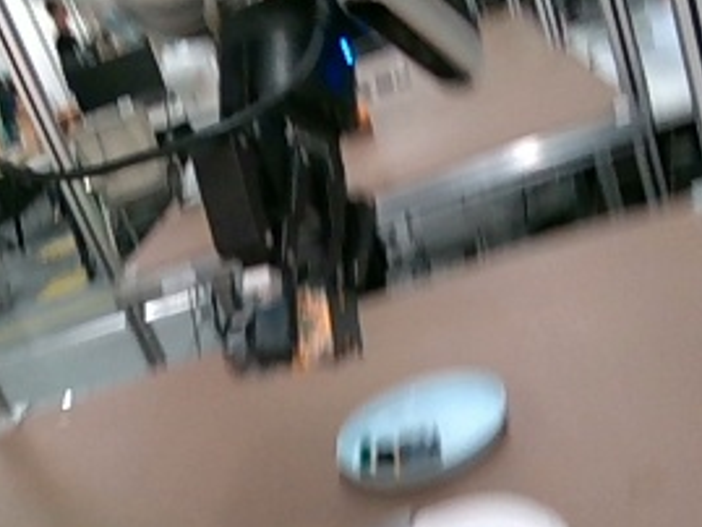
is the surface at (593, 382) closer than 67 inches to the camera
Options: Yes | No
Yes
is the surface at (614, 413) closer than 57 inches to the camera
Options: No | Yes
Yes
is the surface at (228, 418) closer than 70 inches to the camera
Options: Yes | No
Yes
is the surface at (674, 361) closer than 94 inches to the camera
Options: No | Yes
Yes
